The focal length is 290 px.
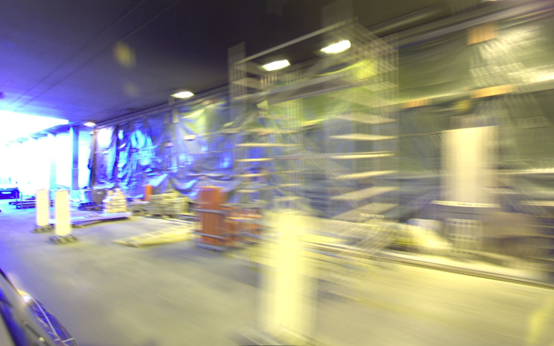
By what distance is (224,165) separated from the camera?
32.6 ft

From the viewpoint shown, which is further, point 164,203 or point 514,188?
point 164,203

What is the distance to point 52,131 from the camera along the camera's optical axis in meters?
20.8

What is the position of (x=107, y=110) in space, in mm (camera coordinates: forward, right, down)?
(13126, -7528, -2710)

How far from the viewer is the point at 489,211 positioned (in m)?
4.79

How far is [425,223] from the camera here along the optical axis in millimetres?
5601

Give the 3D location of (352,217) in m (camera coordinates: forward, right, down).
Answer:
(6.75, 1.87, 1.04)

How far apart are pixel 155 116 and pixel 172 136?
2.02 metres

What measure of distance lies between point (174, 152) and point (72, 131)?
11.7m

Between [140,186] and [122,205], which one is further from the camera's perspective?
[140,186]

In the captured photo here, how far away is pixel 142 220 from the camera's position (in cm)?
1010

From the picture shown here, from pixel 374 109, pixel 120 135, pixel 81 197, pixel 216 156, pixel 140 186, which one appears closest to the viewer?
pixel 374 109

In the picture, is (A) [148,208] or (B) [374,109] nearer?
(B) [374,109]

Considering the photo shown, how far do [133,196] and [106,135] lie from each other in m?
4.43

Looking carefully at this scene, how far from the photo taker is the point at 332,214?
7.14m

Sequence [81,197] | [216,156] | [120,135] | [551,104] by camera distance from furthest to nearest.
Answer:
[81,197] → [120,135] → [216,156] → [551,104]

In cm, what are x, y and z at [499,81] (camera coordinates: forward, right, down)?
(514, 404, -157)

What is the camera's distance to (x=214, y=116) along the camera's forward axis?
10.2 metres

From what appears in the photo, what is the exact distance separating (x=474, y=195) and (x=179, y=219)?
28.0 ft

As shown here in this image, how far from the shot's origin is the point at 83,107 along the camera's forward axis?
490 inches

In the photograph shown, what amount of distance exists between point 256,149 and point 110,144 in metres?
10.3

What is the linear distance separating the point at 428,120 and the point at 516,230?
2412 mm

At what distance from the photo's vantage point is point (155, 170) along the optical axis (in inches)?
493
